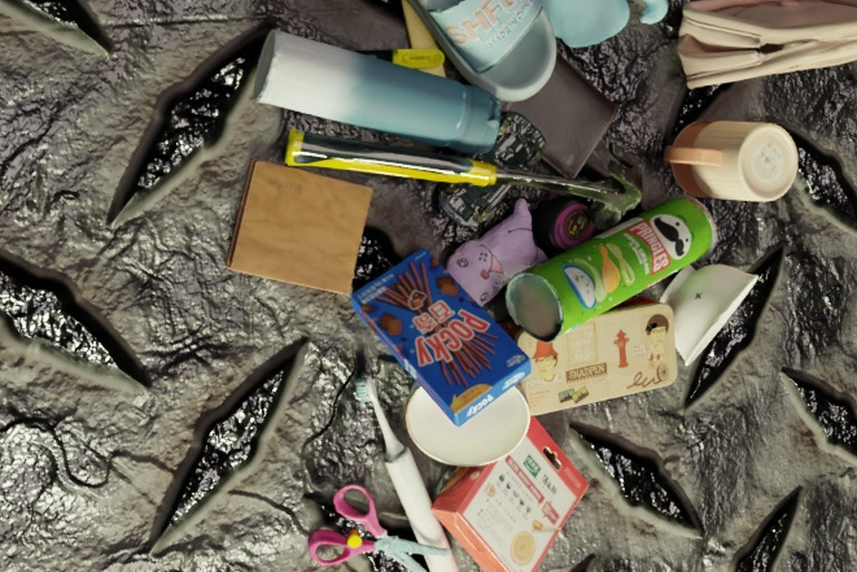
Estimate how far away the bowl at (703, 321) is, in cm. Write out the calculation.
Opposite edges: (757, 275), (683, 364)
Physical size across the view ≈ 11.9 cm
Size in the image = √((757 - 683)² + (364 - 275)²) = 116 px
Focal length ≈ 1190 px
Depth = focal length · physical size / size in the image = 1190 · 11.9 / 116 = 122.1 cm
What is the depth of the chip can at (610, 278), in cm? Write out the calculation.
Opposite edges: (510, 318), (711, 218)
Physical size across the view ≈ 21.6 cm
Size in the image = √((711 - 510)² + (318 - 218)²) = 225 px
Depth = focal length · physical size / size in the image = 1190 · 21.6 / 225 = 114.2 cm
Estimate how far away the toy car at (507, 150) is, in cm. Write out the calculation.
Opposite edges: (534, 125), (450, 220)
Physical size across the view ≈ 12.0 cm
Size in the image = √((534 - 450)² + (220 - 125)²) = 127 px
Depth = focal length · physical size / size in the image = 1190 · 12.0 / 127 = 112.4 cm
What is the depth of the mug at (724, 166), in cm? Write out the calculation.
Opposite edges: (665, 157), (798, 164)
Physical size across the view ≈ 13.7 cm
Size in the image = √((798 - 665)² + (164 - 157)²) = 133 px
Depth = focal length · physical size / size in the image = 1190 · 13.7 / 133 = 122.6 cm
